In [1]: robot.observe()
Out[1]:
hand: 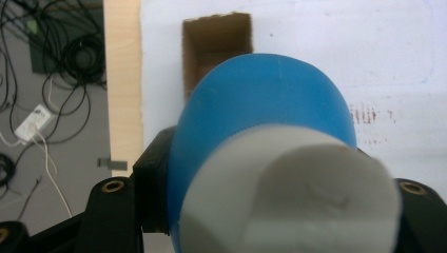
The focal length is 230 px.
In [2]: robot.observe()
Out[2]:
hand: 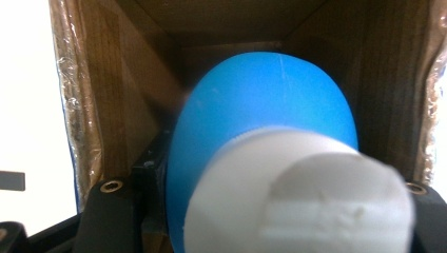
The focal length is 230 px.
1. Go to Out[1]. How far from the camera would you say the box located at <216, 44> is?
Around 16.6in.
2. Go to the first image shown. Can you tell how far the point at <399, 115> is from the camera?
Around 18.3in.
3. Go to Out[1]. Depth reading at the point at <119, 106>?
Around 20.1in.
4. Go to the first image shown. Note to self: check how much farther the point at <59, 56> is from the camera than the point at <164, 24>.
Around 25.9in.
